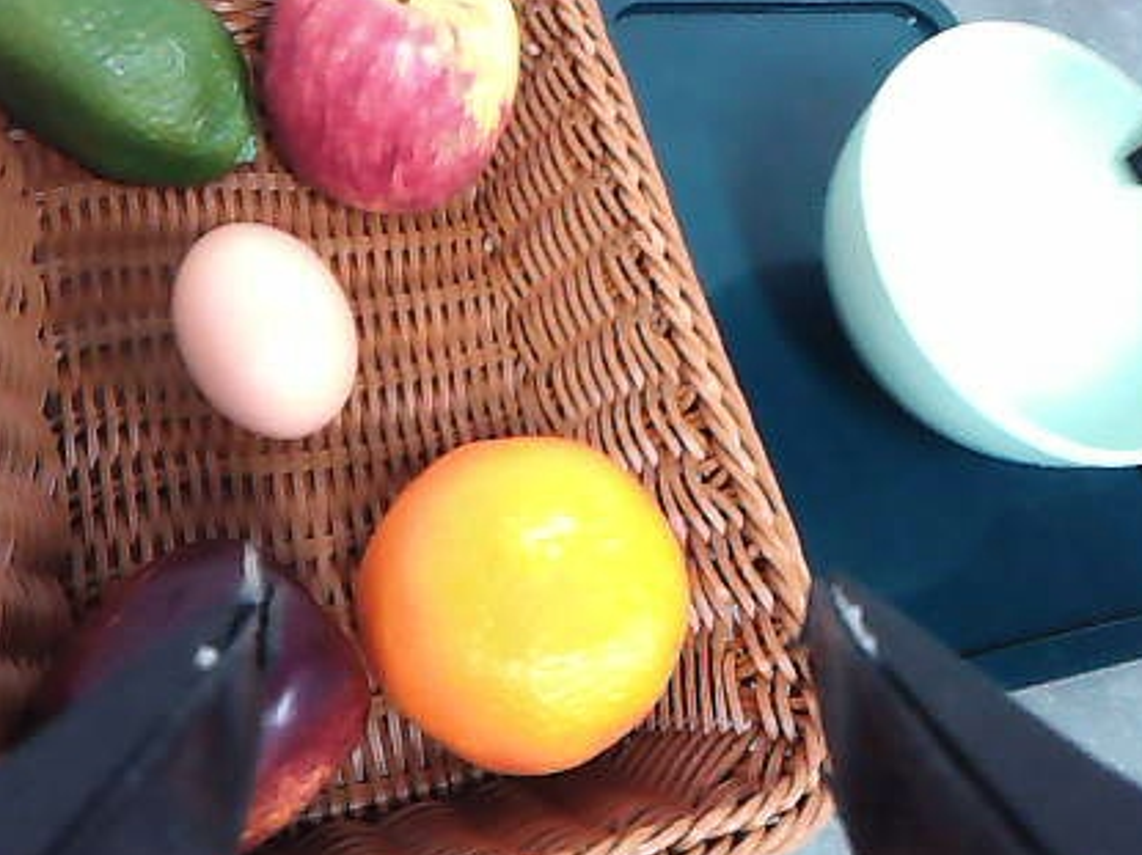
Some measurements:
Which way, right or left in the image, would the orange at x=524, y=592 be shoved if the egg at x=260, y=306 were pushed straight into it?
A. right
B. left
-> A. right
Splitting the image down the middle, would the left piece hold more or less of the green fruit at x=83, y=42 than the right piece?
A. less
B. more
-> B. more
If the egg at x=260, y=306 were nudged slightly to the right from the camera's view, would the egg at x=260, y=306 and the green fruit at x=83, y=42 end up further apart or closer together?
A. further apart
B. closer together
-> A. further apart
